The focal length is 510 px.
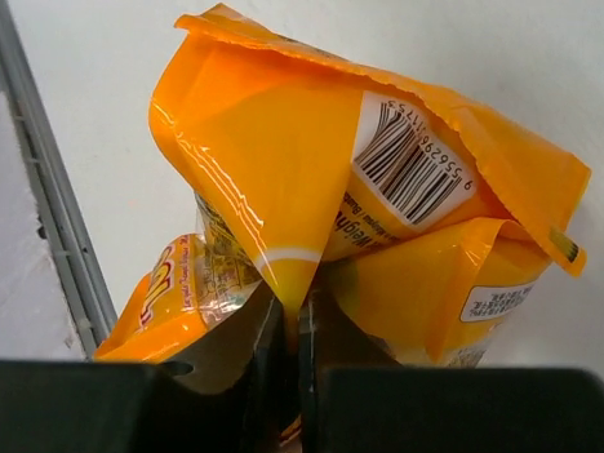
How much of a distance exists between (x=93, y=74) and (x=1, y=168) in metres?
0.14

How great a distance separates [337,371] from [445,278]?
103 mm

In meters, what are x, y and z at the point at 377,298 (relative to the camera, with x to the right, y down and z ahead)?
(0.020, 0.019, 0.133)

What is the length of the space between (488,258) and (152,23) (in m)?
0.33

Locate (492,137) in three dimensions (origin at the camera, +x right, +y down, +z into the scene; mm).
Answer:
(54, -25, 140)

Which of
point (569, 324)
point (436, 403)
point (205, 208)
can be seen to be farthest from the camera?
point (569, 324)

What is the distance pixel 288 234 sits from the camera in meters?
0.12

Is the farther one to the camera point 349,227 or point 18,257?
point 18,257

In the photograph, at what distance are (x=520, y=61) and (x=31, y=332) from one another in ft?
1.36

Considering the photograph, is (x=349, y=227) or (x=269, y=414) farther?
(x=349, y=227)

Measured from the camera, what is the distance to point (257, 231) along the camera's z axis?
115mm

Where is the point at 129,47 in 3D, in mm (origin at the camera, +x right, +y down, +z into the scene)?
(-130, -136, 383)

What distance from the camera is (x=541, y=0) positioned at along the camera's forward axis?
0.23 meters

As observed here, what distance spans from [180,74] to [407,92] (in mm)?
57

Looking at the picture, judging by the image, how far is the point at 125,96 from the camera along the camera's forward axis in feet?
1.25

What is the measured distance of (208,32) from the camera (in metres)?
0.12

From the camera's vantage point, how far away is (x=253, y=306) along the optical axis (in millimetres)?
110

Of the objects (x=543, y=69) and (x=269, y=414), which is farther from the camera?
(x=543, y=69)

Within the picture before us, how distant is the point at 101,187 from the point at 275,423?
332 mm

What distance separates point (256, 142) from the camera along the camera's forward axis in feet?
0.39

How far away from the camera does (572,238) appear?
21.8 cm

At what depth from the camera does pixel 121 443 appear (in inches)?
1.33

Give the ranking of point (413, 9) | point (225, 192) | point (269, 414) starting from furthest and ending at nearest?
point (413, 9) → point (225, 192) → point (269, 414)
